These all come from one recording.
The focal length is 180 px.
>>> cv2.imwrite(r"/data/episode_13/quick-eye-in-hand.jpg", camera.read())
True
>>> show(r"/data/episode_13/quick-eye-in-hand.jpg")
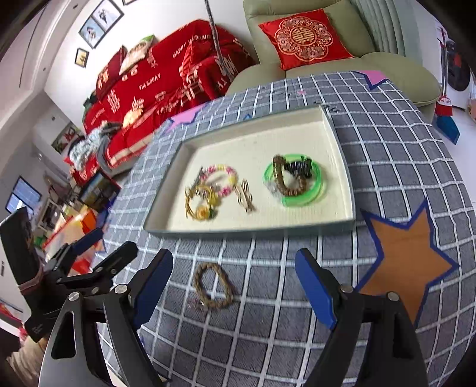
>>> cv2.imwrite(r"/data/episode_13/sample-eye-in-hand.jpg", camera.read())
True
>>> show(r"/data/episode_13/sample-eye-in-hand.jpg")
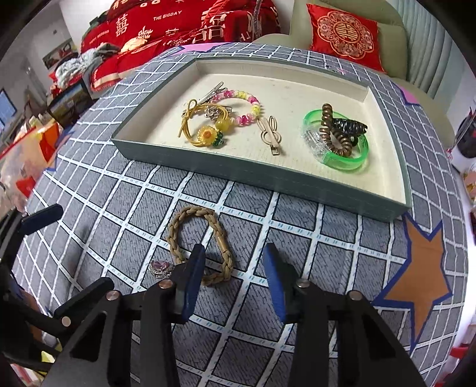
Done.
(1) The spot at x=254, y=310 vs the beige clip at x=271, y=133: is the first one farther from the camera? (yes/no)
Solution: No.
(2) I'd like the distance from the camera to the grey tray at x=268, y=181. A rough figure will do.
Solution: 136 mm.
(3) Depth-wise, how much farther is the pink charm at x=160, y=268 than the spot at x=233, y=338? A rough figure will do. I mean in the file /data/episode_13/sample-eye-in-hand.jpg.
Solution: 24 mm.
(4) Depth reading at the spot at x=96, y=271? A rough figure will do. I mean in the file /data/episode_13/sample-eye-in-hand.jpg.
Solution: 129 mm.
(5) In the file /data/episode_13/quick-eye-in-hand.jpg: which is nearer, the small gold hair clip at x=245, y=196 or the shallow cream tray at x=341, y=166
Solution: The shallow cream tray.
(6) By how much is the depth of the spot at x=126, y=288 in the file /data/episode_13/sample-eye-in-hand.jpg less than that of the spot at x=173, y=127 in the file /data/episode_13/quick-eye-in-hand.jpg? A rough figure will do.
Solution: 418 mm.
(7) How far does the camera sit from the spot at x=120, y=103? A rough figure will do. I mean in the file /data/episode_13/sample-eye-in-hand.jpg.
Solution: 260 mm.
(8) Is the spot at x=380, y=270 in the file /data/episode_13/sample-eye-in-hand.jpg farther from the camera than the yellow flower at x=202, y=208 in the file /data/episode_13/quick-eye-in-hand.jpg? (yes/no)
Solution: No.
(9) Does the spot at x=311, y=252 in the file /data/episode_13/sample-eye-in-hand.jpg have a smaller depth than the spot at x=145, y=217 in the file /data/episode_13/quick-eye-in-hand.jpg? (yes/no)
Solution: Yes.
